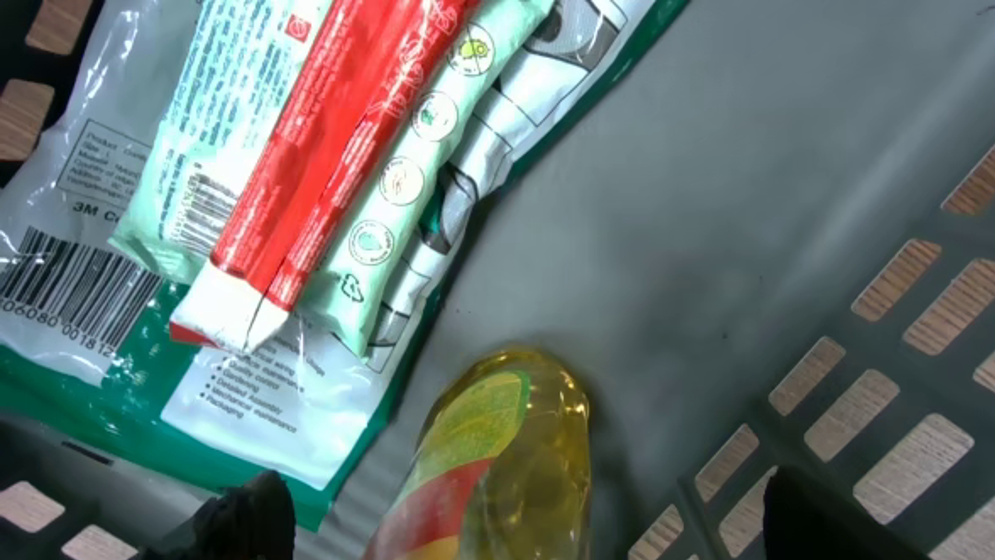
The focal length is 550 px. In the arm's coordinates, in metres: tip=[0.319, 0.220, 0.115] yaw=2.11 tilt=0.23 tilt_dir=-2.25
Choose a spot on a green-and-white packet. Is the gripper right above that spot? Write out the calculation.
Green-and-white packet: pixel (340, 301)
Spot straight below the gripper: (560, 358)
Gap right in the image ~ -0.064 m
Gap up in the image ~ 0.018 m
Image right, in the arm's axes = (cos(yaw), sin(yaw)) = (cos(2.11), sin(2.11)) = (-0.513, 0.858)
Image up, in the arm's axes = (-sin(yaw), cos(yaw)) = (-0.858, -0.513)
Move = gap right * image right + gap up * image up = -0.064 * (-0.513, 0.858) + 0.018 * (-0.858, -0.513) = (0.017, -0.064) m
Target = tip + move = (0.319, 0.220) + (0.017, -0.064) = (0.336, 0.156) m
Distance to move = sqrt(0.017**2 + (-0.064)**2) = 0.066 m
Lined up (within 0.02 m)? 0.066 >= 0.02, so no
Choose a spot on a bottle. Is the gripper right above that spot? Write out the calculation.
Bottle: pixel (479, 540)
Spot straight below the gripper: (560, 358)
Gap right in the image ~ -0.010 m
Gap up in the image ~ -0.008 m
Image right, in the arm's axes = (cos(yaw), sin(yaw)) = (cos(2.11), sin(2.11)) = (-0.513, 0.858)
Image up, in the arm's axes = (-sin(yaw), cos(yaw)) = (-0.858, -0.513)
Move = gap right * image right + gap up * image up = -0.010 * (-0.513, 0.858) + (-0.008) * (-0.858, -0.513) = (0.012, -0.004) m
Target = tip + move = (0.319, 0.220) + (0.012, -0.004) = (0.331, 0.216) m
Distance to move = sqrt(0.012**2 + (-0.004)**2) = 0.013 m
Lined up (within 0.02 m)? 0.013 < 0.02, so yes
